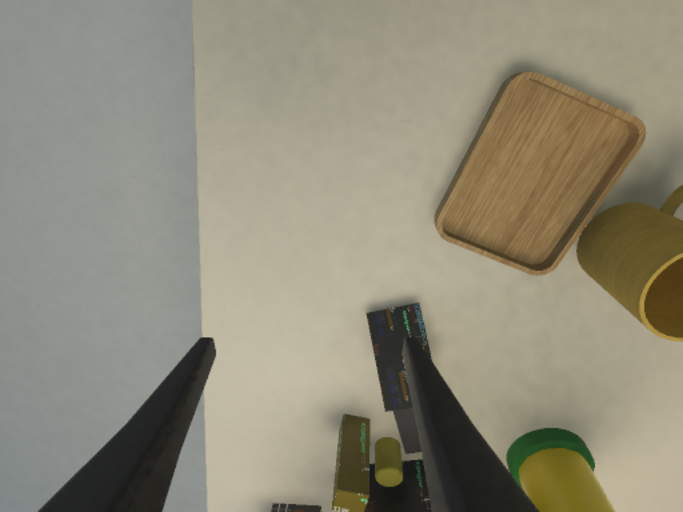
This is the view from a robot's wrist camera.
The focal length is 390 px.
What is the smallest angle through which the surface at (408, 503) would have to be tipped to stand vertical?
0°
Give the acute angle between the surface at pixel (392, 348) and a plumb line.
55°
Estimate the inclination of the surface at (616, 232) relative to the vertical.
0°
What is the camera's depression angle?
66°
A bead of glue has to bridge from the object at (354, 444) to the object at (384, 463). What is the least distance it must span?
0.6 inches
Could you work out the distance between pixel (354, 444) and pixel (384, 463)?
1.8 inches
